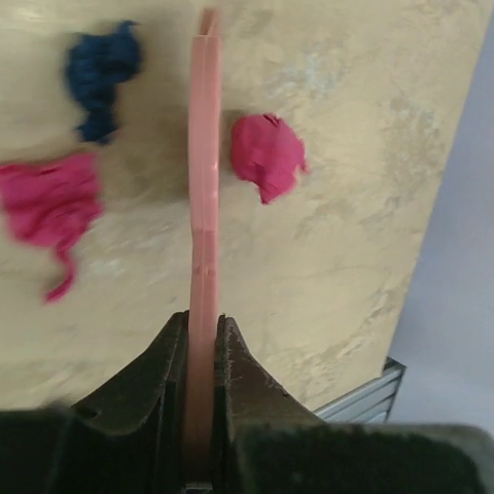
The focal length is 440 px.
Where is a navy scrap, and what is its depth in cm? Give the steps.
Pixel: (102, 77)
Edges: (96, 35), (117, 125)
Apparent span = √((117 - 96)² + (125 - 35)²) = 92 px
True span ≈ 4.4 cm
Depth = focal length · true span / apparent span = 440 · 4.4 / 92 = 21.0 cm
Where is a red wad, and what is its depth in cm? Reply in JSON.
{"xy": [267, 154], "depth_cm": 27.1}
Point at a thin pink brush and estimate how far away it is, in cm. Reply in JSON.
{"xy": [204, 154], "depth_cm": 14.4}
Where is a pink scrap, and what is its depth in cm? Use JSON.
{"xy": [47, 201], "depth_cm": 21.9}
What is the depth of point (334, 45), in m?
0.303
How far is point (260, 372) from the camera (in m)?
0.096
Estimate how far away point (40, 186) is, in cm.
21.3
